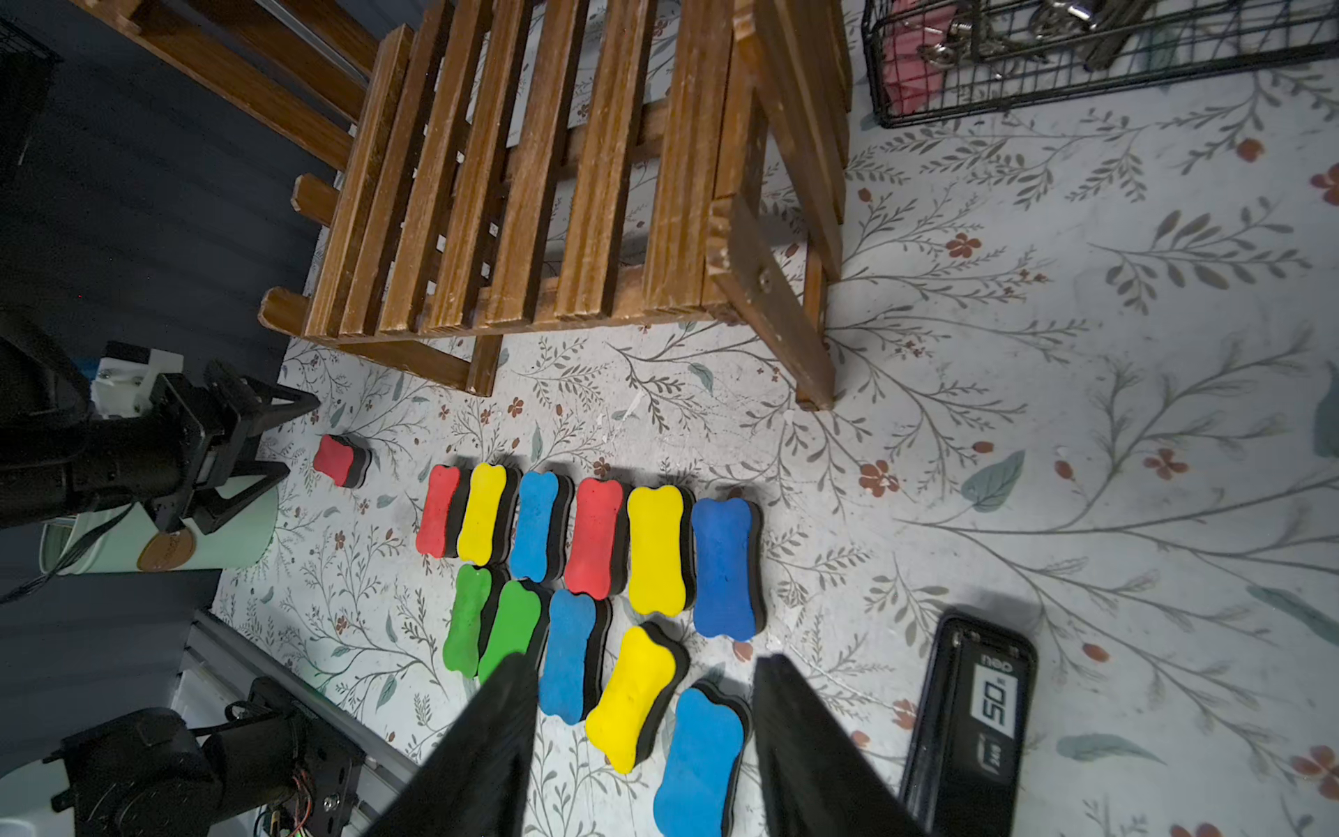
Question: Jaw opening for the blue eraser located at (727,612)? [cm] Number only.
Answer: 3.5

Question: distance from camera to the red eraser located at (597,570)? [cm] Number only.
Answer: 30.7

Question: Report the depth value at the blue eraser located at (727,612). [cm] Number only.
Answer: 25.8

